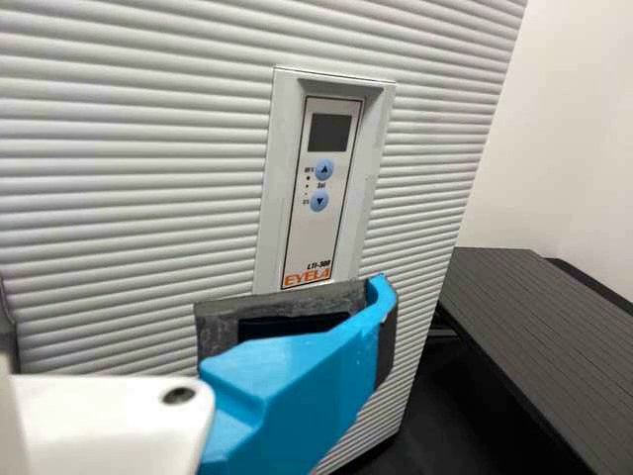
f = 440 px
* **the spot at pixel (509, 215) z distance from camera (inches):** 33
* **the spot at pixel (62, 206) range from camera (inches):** 7
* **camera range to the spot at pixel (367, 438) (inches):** 16
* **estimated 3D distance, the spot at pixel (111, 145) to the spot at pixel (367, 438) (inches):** 14
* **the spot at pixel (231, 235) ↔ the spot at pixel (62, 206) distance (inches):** 3
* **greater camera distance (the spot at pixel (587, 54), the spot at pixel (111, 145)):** spot at pixel (587, 54)
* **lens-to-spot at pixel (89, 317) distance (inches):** 8
